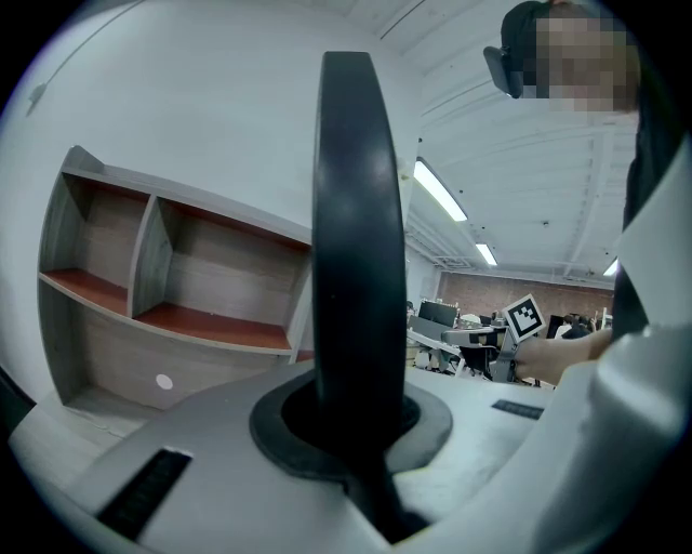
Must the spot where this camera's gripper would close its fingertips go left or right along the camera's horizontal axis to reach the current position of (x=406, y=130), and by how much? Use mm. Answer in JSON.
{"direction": "right", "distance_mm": 269}

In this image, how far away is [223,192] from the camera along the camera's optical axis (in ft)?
1.00

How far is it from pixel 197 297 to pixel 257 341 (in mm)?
192

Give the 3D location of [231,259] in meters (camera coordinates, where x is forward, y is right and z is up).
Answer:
(0.338, -0.271, 0.042)

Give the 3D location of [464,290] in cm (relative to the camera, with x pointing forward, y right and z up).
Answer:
(464.9, 383.5, -44.2)

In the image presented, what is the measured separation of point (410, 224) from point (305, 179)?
3.59m

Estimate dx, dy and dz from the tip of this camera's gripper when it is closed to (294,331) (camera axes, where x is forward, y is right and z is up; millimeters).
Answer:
(207, -115, -59)

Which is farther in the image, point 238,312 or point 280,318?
point 280,318

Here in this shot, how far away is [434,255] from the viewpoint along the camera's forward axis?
468.2 cm

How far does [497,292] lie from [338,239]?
582.2 centimetres

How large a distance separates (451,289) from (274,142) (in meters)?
6.04

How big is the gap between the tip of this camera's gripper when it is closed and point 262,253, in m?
0.36

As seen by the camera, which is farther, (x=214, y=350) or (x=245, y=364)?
(x=245, y=364)

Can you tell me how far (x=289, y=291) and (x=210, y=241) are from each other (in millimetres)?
230

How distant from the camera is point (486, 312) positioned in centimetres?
396.6

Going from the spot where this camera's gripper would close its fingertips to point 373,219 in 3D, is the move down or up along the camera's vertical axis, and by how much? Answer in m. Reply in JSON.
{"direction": "up", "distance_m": 0.072}

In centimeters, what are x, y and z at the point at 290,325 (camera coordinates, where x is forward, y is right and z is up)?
(35.1, -12.8, -10.9)

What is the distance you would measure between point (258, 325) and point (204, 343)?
152 mm

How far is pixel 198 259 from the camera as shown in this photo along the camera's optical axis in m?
0.30

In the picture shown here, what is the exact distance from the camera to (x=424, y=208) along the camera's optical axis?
2.80 metres

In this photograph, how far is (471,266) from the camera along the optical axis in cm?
448.7

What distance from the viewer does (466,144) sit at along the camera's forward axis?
122.8 cm

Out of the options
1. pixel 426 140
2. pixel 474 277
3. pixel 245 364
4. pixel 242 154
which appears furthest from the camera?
pixel 474 277

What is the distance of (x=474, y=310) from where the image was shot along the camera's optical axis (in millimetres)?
4268

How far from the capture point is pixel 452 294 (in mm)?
4945

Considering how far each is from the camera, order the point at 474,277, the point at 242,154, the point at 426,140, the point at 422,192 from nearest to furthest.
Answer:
the point at 242,154 < the point at 426,140 < the point at 422,192 < the point at 474,277

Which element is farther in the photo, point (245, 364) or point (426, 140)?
point (426, 140)
